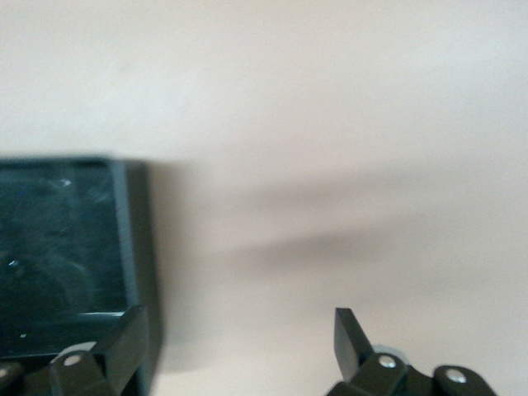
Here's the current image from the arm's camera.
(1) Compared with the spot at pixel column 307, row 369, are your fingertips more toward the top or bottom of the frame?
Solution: top
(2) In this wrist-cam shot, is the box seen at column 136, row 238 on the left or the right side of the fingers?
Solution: left
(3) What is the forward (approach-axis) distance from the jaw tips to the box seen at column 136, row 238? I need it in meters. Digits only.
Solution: 0.117
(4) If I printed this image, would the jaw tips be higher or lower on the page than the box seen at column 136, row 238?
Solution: lower
